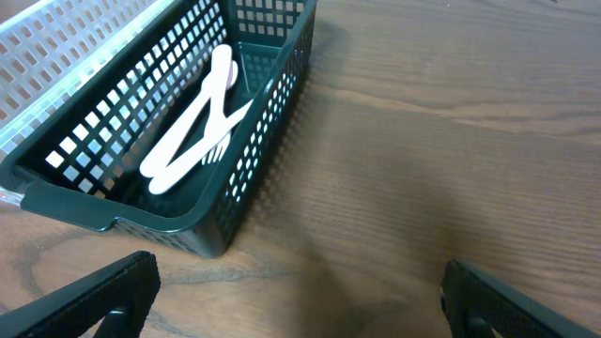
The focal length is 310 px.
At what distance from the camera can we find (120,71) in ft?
0.770

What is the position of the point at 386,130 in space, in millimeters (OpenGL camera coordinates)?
(85, 35, -293)

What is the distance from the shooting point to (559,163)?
0.865 ft

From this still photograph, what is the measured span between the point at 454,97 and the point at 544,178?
0.113 m

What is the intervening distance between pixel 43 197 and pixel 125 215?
50mm

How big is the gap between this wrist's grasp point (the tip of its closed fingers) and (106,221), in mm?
104

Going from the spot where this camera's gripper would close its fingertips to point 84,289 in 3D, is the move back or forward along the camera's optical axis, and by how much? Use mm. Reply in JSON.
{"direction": "back", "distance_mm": 28}

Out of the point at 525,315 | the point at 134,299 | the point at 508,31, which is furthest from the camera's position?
the point at 508,31

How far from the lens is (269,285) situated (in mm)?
212

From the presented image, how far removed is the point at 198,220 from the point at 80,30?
0.974ft

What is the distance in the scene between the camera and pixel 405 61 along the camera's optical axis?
356 millimetres

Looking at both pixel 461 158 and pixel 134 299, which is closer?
pixel 134 299

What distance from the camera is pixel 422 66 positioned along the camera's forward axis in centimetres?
35.1

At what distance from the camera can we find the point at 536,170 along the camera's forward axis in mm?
260

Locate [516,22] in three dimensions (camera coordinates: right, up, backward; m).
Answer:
(0.290, 0.193, -0.400)

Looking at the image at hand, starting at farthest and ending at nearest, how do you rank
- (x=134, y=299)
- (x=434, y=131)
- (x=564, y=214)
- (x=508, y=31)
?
(x=508, y=31)
(x=434, y=131)
(x=564, y=214)
(x=134, y=299)

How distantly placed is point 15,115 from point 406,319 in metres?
0.374

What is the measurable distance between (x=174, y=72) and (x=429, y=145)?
0.253 m

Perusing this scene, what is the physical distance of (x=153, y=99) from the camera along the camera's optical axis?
0.275 meters

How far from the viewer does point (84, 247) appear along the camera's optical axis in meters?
0.233

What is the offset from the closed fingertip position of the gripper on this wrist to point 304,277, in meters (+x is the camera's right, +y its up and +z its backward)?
(0.005, -0.043, -0.120)

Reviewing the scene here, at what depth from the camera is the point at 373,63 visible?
1.168 feet

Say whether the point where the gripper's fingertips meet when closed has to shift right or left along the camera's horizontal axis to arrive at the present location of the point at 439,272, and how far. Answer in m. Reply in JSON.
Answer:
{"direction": "right", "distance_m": 0.099}

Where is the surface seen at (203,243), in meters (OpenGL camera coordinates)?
(-0.057, -0.046, -0.184)

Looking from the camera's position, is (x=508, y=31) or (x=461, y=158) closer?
(x=461, y=158)

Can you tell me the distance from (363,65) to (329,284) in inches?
9.97

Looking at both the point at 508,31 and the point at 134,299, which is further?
the point at 508,31
